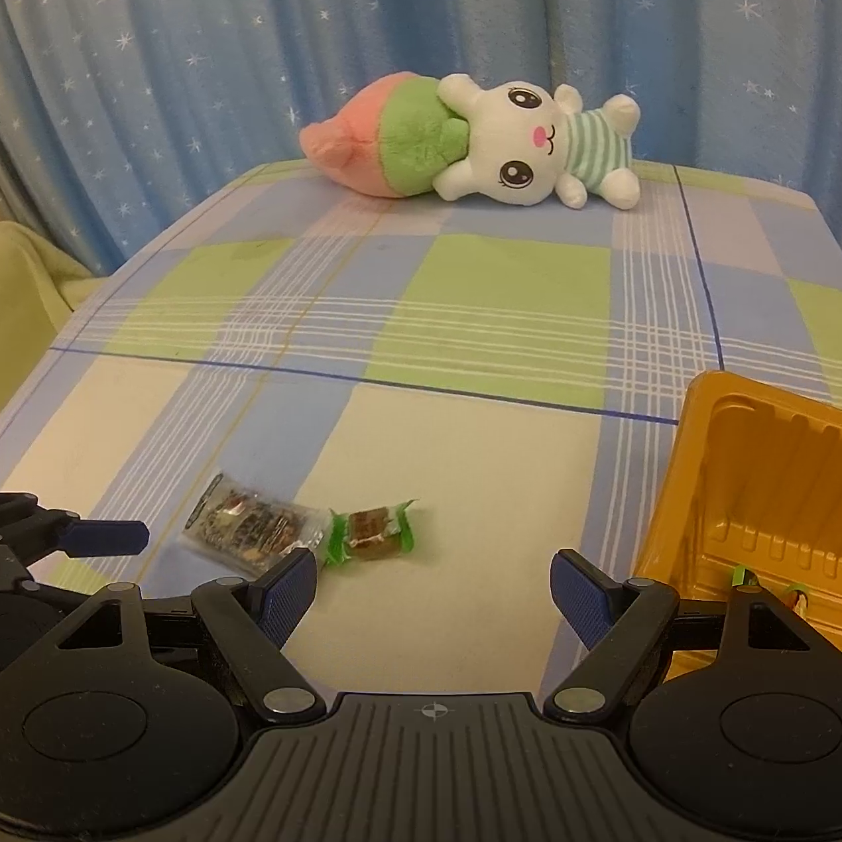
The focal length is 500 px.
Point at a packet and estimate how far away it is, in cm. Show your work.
Pixel: (381, 532)
Endpoints: (367, 510), (374, 559)
Apparent size = √((374 - 367)² + (559 - 510)²) = 49 px
Actual size ≈ 2.3 cm
Depth = focal length × actual size / apparent size = 500 × 2.3 / 49 = 23.5 cm
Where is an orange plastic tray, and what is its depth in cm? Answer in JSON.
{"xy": [790, 487], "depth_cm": 17.6}
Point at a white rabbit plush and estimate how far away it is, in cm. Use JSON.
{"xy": [532, 143], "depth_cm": 36.7}
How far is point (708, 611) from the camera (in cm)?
8.1
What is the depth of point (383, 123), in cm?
38.2
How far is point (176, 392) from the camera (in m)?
0.337
